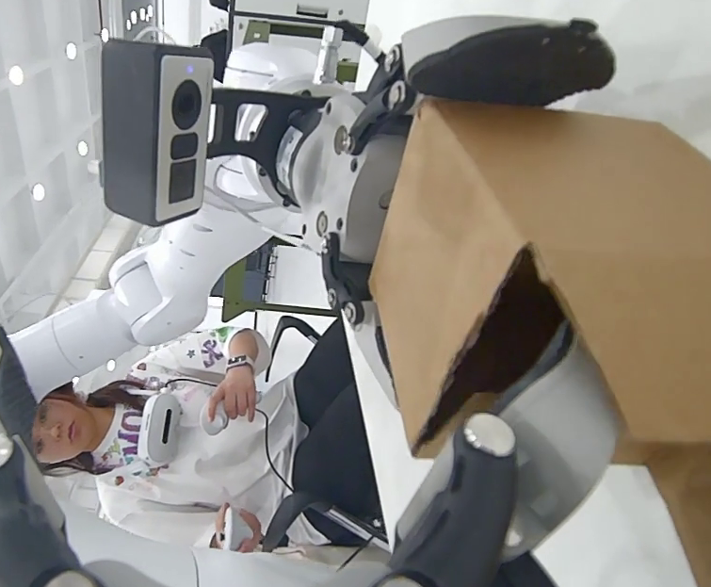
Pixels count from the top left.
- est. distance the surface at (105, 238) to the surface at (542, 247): 663.0 cm.
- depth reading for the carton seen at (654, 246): 10.4 cm.
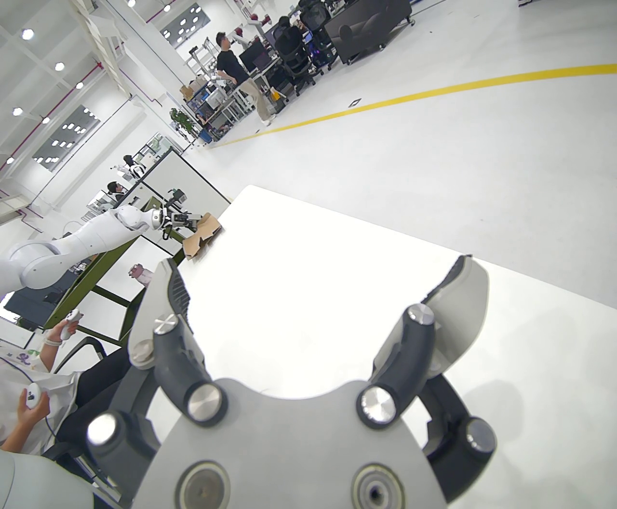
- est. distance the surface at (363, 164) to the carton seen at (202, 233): 126.8 cm.
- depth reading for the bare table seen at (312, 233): 45.9 cm.
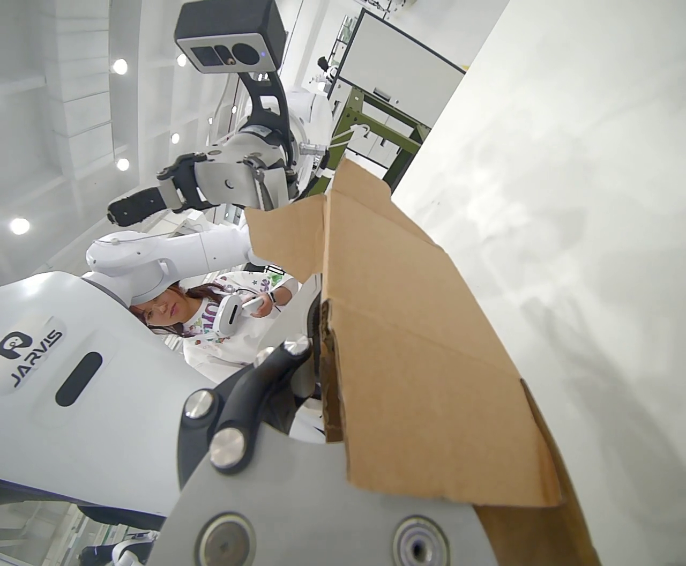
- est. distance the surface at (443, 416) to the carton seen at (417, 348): 1.8 cm.
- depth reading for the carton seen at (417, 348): 7.3 cm.
